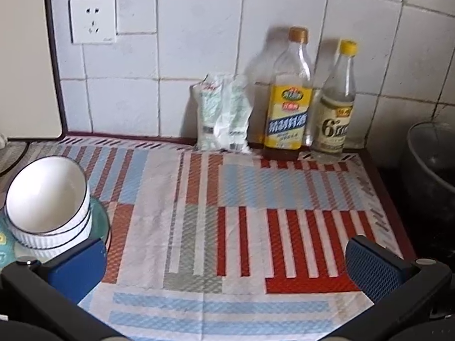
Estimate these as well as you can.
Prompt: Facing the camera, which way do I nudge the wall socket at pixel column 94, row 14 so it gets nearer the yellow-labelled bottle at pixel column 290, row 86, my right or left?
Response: Left

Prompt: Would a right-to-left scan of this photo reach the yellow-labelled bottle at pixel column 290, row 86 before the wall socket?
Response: Yes

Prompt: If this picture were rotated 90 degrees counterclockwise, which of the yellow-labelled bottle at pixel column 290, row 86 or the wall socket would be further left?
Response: The wall socket

